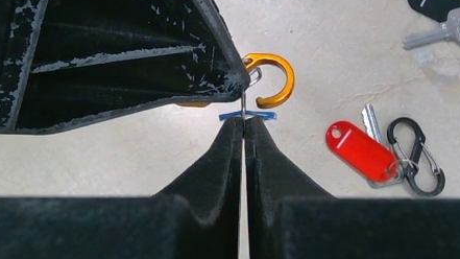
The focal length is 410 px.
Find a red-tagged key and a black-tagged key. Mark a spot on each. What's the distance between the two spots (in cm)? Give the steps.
Red-tagged key: pixel (347, 141), depth ≈ 26.2 cm
Black-tagged key: pixel (431, 0), depth ≈ 27.7 cm
Difference in the image plane ≈ 11.1 cm
Depth difference = 27.7 − 26.2 = 1.5 cm
Distance = √(difference in the image plane² + depth difference²) = √(11.1² + 1.5²) = 11.2 cm
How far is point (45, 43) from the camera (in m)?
0.092
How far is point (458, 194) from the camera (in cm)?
25.2
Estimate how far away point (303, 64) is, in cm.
27.9
